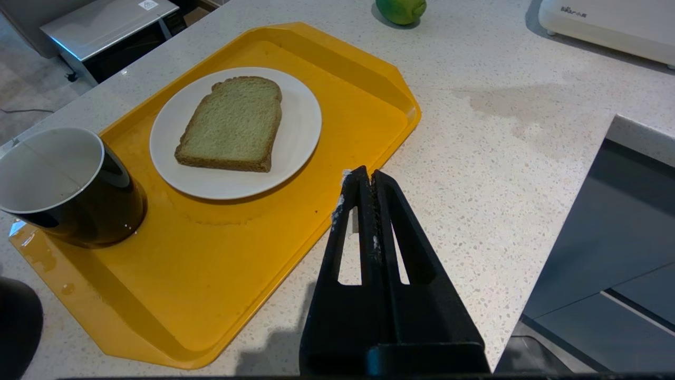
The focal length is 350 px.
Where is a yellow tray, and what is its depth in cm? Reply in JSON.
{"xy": [221, 254], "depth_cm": 34.6}
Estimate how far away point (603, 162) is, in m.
0.504
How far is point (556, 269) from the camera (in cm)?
77.4
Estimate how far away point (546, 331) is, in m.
1.018
